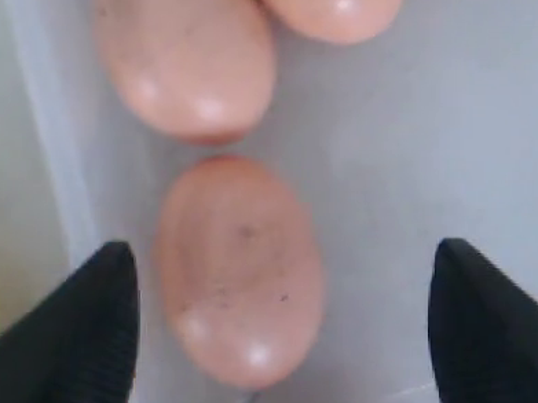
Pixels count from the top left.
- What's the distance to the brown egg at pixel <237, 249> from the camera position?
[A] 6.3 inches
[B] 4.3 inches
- A
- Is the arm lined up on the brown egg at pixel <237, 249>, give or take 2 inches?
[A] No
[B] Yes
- B
